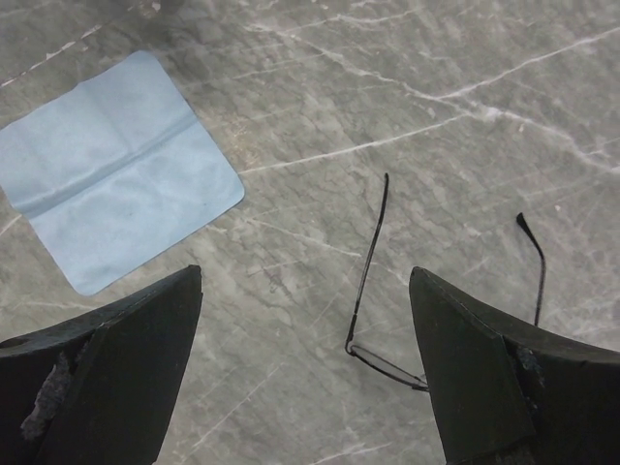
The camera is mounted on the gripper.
depth of the sunglasses at (372, 246)
Use inches.

11.5 in

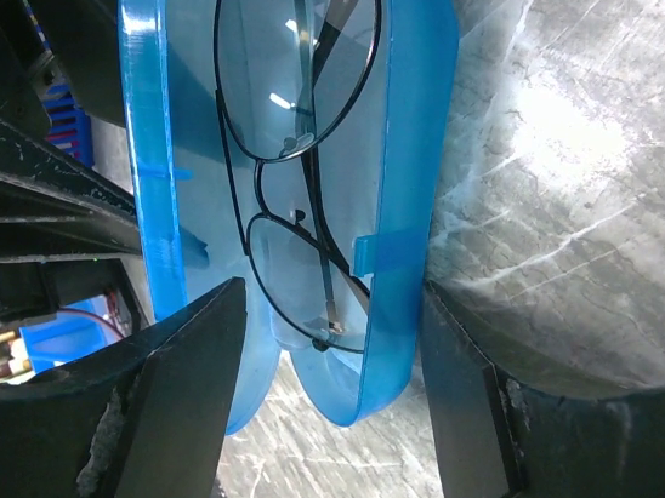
depth of the spot at (271, 265)
Use inches.

6.7 in

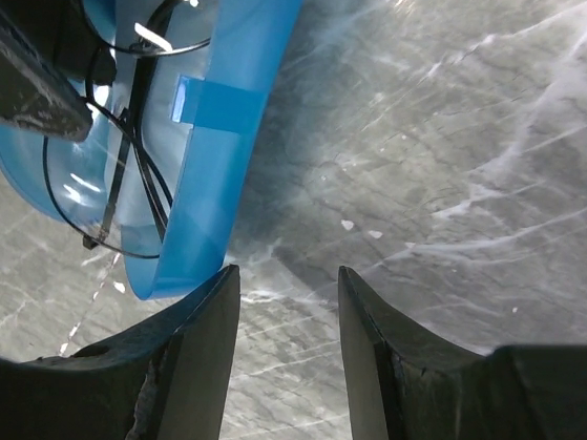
depth of the sunglasses at (126, 175)
Use inches.

6.4 in

